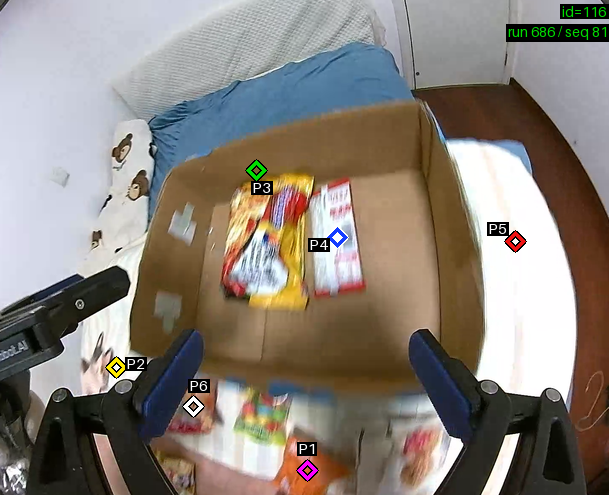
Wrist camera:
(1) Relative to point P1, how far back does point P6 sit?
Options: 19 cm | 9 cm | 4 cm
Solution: 9 cm
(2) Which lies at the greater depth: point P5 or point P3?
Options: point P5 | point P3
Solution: point P3
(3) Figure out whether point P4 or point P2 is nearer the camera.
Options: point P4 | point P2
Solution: point P4
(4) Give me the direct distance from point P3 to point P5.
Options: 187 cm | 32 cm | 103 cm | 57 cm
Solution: 32 cm
